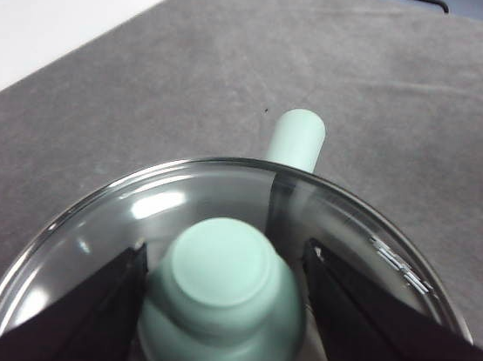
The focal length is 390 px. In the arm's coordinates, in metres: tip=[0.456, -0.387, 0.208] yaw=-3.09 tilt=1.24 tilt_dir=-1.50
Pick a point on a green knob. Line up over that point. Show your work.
Green knob: at (222, 289)
Spot straight below the gripper: (228, 252)
Error right in the picture ≈ -0.001 m
Error up in the picture ≈ -0.020 m
Picture right, in the arm's axes = (cos(yaw), sin(yaw)) = (cos(-3.09), sin(-3.09)) = (-0.999, -0.052)
Picture up, in the arm's axes = (-sin(yaw), cos(yaw)) = (0.052, -0.999)
Move = error right × picture right + error up × picture up = -0.001 × (-0.999, -0.052) + (-0.020) × (0.052, -0.999) = (0.000, 0.020) m
Goal = tip + move = (0.456, -0.387) + (0.000, 0.020) = (0.456, -0.367) m
Length of the move = √(0.000² + 0.020²) = 0.02000 m
Lined up before the move (within 0.02 m)? 0.02000 ≥ 0.02, so no
